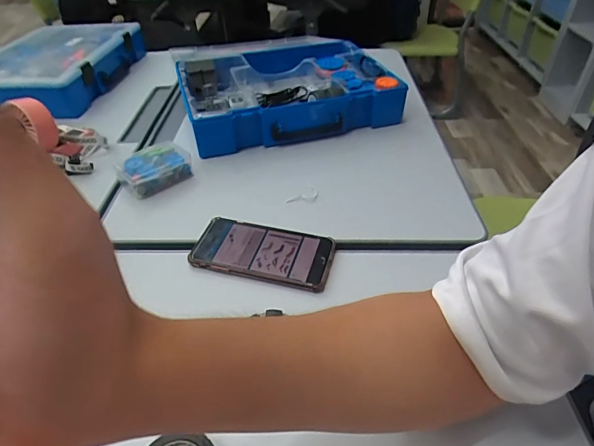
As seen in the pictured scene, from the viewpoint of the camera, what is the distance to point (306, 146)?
67.5cm

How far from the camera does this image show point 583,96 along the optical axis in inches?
65.68

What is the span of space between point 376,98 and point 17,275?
2.086 feet

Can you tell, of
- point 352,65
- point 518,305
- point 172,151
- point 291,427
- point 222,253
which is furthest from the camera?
point 352,65

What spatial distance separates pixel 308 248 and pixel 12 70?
688 mm

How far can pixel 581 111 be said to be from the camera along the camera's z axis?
5.507 ft

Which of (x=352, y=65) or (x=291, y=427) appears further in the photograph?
(x=352, y=65)

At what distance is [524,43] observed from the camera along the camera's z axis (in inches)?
77.41

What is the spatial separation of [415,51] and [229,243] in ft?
5.49

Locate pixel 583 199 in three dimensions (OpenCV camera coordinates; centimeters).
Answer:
(16.2, -1.3, 23.3)

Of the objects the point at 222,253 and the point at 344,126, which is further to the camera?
the point at 344,126

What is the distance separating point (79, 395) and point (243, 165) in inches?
20.75

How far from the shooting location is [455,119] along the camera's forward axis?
181.4 cm

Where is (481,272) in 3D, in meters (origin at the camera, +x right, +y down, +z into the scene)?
(0.124, 0.034, 0.277)

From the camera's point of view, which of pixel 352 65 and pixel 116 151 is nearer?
pixel 116 151

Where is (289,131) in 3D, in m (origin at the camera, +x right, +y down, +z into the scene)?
(-0.011, -0.145, 0.656)

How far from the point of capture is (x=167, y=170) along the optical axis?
1.924 feet

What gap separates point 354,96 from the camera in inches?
25.91

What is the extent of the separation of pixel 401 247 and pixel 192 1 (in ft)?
4.80

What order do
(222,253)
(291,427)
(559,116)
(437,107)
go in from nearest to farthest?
(291,427)
(222,253)
(559,116)
(437,107)

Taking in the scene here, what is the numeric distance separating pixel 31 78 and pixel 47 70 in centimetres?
3.9

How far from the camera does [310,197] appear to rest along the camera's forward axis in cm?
56.4

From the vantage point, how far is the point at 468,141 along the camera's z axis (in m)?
1.72
